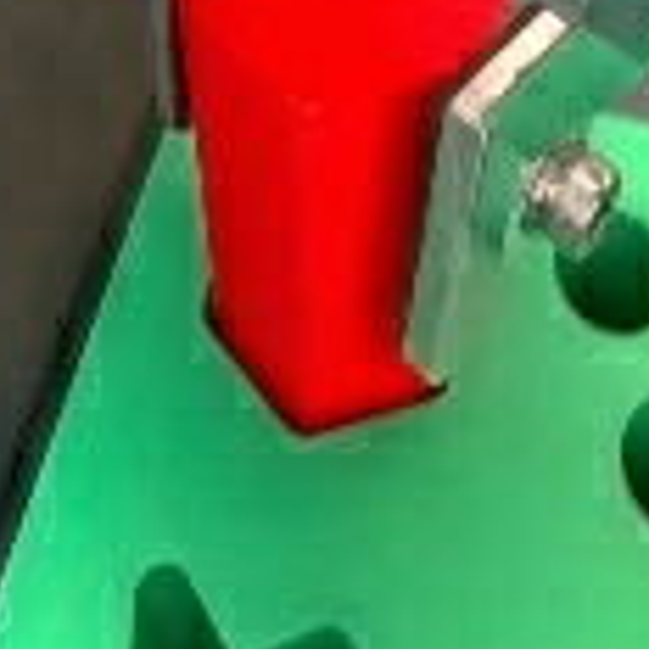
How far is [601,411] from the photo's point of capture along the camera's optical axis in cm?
15.3

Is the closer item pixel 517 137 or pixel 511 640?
pixel 517 137

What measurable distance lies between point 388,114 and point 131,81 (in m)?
0.149

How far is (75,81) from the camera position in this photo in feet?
0.759

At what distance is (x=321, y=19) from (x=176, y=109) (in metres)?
0.036

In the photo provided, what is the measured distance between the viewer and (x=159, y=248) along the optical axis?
0.169 m

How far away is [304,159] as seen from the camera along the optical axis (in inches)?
4.54

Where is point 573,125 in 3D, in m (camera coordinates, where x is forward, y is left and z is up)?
(0.106, -0.029, 0.017)

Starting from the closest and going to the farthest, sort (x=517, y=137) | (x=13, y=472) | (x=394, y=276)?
(x=517, y=137) → (x=394, y=276) → (x=13, y=472)

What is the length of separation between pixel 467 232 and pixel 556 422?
0.047 m

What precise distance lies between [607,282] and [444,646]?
7.7 centimetres

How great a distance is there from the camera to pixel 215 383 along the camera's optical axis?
15.6cm

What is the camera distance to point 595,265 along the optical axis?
0.603 feet

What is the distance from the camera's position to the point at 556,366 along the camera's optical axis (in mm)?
156

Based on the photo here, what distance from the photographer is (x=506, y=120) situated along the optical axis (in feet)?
0.348

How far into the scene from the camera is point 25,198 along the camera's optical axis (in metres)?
0.216

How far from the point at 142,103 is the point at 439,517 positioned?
0.471 feet

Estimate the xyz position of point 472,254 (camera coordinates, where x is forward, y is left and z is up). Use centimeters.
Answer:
(11.8, -1.9, 0.7)

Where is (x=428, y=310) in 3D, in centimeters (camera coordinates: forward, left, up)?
(12.7, -1.5, 0.1)

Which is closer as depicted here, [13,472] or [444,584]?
[444,584]

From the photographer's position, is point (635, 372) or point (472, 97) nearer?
point (472, 97)

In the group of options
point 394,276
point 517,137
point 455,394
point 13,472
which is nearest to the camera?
point 517,137

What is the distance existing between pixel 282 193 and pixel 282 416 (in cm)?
4.0
